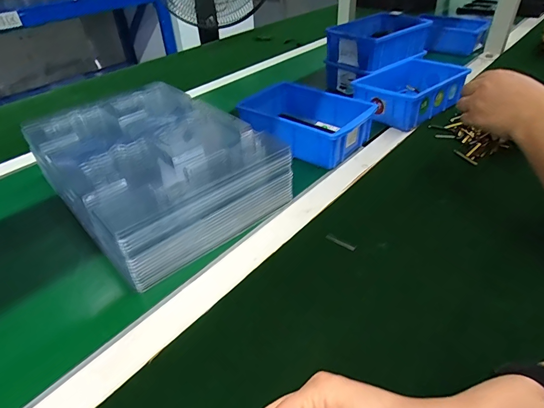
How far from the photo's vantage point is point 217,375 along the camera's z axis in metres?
0.30

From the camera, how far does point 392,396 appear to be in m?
0.21

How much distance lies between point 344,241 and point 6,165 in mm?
556

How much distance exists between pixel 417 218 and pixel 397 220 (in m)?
0.03

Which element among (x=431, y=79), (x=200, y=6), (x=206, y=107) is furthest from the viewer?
(x=200, y=6)

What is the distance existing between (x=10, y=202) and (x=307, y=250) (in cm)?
50.0

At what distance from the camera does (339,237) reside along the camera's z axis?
1.403 ft

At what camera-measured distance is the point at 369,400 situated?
0.20 m

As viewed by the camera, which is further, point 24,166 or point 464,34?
point 464,34

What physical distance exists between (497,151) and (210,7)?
3.741 feet

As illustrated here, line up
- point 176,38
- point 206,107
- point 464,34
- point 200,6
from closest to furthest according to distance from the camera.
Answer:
1. point 206,107
2. point 464,34
3. point 200,6
4. point 176,38

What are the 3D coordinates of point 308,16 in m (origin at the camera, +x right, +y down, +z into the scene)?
(0.136, -0.692, 1.346)

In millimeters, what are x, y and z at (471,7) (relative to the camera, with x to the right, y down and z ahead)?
(1028, -1013, 1889)

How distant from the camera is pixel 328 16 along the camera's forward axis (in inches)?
51.11

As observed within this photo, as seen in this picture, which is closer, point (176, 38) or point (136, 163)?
point (136, 163)

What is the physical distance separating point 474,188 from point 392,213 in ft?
0.39

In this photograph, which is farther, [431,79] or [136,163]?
[431,79]

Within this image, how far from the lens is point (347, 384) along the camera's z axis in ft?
0.70

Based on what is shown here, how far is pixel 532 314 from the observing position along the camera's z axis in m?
0.35

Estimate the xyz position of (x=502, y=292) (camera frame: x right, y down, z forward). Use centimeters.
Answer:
(23.3, 8.9, 36.9)

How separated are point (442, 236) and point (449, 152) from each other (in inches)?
5.72

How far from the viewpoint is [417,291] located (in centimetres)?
36.2

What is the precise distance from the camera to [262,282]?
1.238ft
